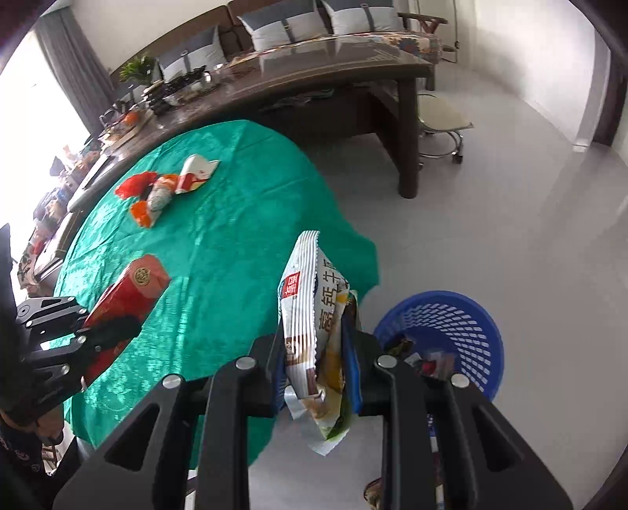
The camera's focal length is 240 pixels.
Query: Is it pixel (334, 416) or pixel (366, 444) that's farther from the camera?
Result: pixel (366, 444)
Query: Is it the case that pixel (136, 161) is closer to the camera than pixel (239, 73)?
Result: Yes.
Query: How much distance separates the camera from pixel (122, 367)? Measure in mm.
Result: 199
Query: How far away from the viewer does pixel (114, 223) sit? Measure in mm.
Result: 366
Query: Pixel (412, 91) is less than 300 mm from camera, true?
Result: No.
